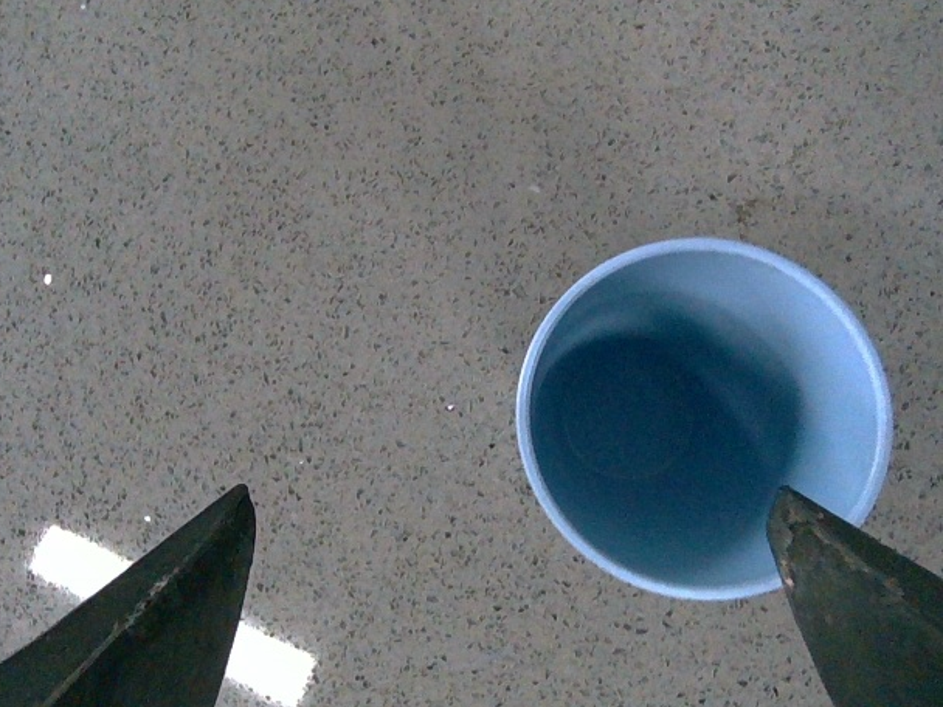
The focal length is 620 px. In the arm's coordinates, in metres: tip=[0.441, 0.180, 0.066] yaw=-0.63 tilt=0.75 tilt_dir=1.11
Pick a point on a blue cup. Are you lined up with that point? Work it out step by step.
Blue cup: at (700, 377)
Where the gripper would land if it went straight down: (518, 511)
Gap right in the picture ≈ 0.066 m
Gap up in the picture ≈ 0.048 m
Picture right, in the arm's axes = (cos(yaw), sin(yaw)) = (cos(-0.63), sin(-0.63)) = (0.808, -0.589)
Picture up, in the arm's axes = (-sin(yaw), cos(yaw)) = (0.589, 0.808)
Move = gap right × picture right + gap up × picture up = 0.066 × (0.808, -0.589) + 0.048 × (0.589, 0.808) = (0.082, 0.000) m
Target = tip + move = (0.441, 0.180) + (0.082, 0.000) = (0.523, 0.180) m
Length of the move = √(0.082² + 0.000²) = 0.082 m
Lined up (within 0.02 m)? 0.082 ≥ 0.02, so no
